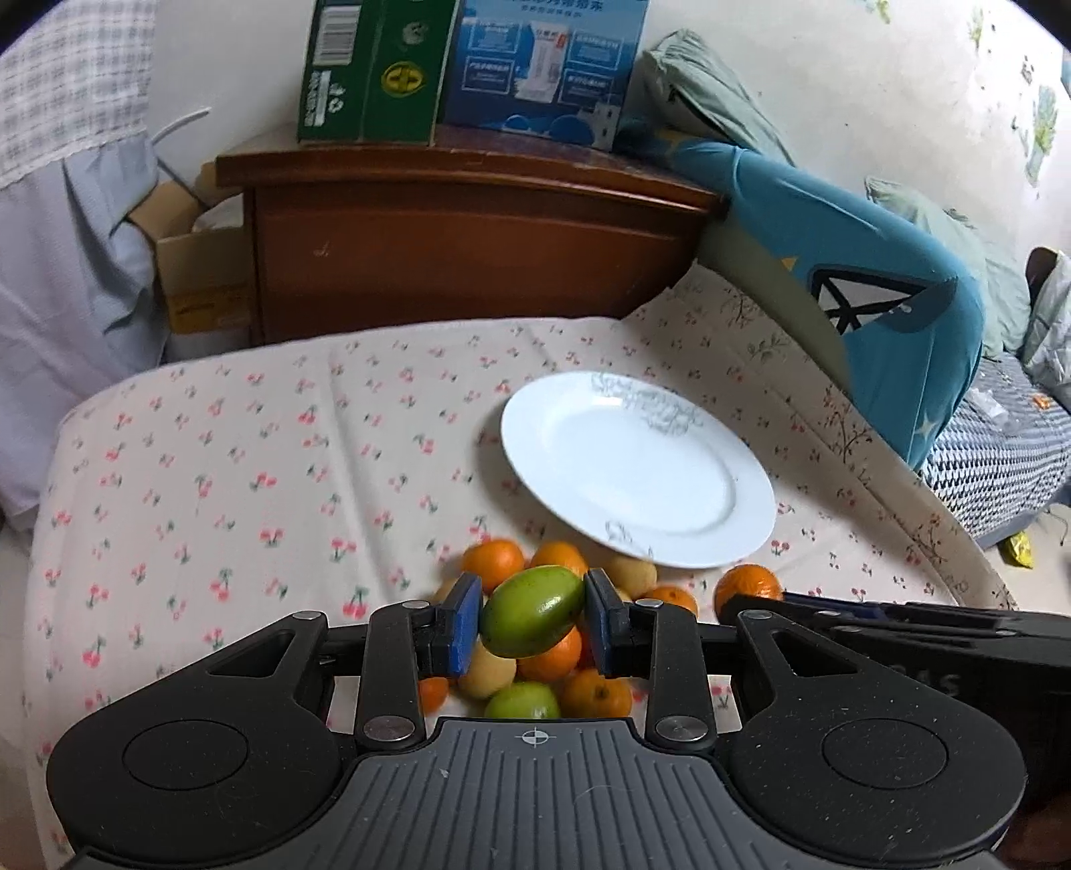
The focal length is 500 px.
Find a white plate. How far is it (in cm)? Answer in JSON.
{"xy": [636, 468], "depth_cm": 34.7}
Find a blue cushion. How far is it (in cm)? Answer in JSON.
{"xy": [869, 282], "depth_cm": 31.2}
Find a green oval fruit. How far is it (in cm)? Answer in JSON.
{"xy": [532, 610], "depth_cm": 13.2}
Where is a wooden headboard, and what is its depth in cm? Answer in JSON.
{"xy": [469, 241], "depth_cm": 42.5}
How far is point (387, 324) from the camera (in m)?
0.460
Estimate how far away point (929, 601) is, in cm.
29.6
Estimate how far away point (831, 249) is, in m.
0.342
